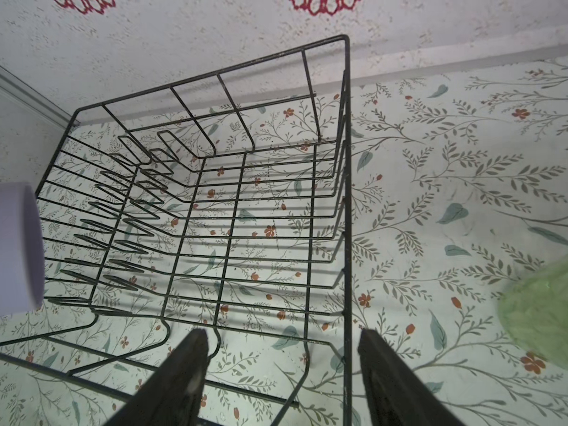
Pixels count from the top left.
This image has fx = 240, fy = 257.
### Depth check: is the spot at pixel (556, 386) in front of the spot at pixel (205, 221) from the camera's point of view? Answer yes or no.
Yes.

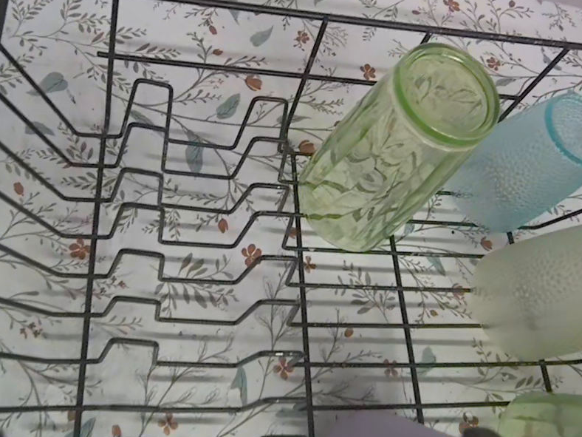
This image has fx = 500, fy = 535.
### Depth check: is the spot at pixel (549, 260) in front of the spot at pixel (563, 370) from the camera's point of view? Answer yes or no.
Yes.

